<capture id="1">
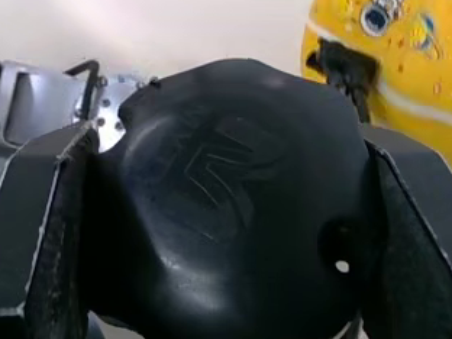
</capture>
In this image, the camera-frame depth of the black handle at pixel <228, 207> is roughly seventy-six millimetres.
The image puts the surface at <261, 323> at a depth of seventy-three millimetres.
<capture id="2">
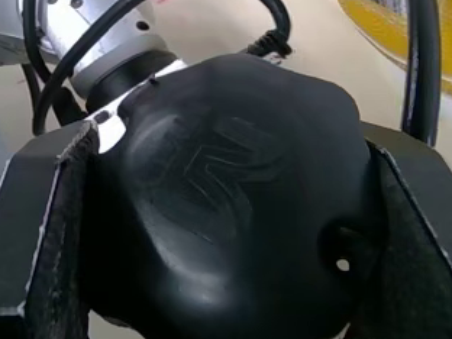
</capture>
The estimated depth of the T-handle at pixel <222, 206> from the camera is seventy-six millimetres.
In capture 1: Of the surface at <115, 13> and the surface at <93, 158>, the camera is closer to the surface at <93, 158>.
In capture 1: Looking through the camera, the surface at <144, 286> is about seventy-six millimetres away.
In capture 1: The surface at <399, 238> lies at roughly seventy-seven millimetres from the camera.
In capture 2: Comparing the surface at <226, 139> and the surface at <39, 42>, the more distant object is the surface at <39, 42>.
